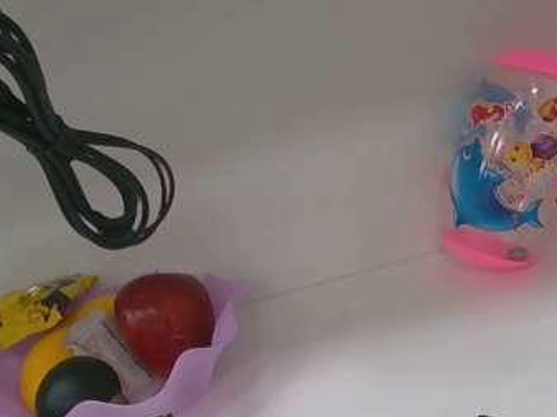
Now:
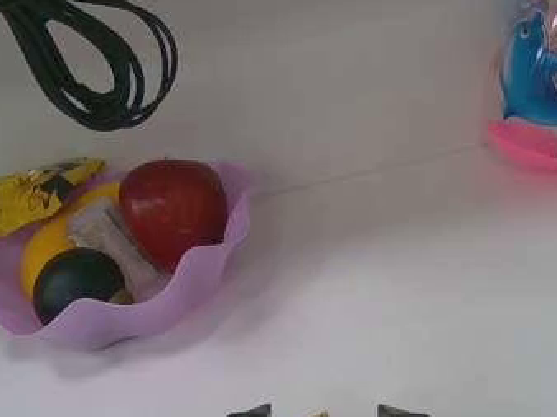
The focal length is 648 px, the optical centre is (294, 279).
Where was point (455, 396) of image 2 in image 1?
out of view
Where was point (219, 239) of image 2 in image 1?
[208, 344]
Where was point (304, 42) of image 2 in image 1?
[277, 166]
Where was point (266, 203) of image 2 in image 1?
[247, 310]
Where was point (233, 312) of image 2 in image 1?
[223, 409]
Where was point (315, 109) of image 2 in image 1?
[289, 224]
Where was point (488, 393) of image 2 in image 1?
out of view
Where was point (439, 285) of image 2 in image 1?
[410, 375]
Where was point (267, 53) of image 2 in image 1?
[245, 177]
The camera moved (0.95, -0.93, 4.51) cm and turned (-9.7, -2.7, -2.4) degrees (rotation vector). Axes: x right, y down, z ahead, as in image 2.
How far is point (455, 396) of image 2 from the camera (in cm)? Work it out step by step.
In image 1: out of view, so can't triangulate
Depth ~ 32.4 cm
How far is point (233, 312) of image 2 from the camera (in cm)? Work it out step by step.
In image 1: (223, 409)
Lens distortion: small
Without the rotation = (223, 409) rotated by (9.7, 2.7, 2.4) degrees = (252, 295)
Parallax in x = 252 - 233 = 19 px
Pixels from centre = 252 - 294 = -42 px
Depth = (focal length * move right - pixels from centre * move ahead) / parallax = (648 * 0.95 - (-42) * 4.51) / 19 = (615.6 - (-189.42)) / 19 = 805.02 / 19 = 42.4 cm
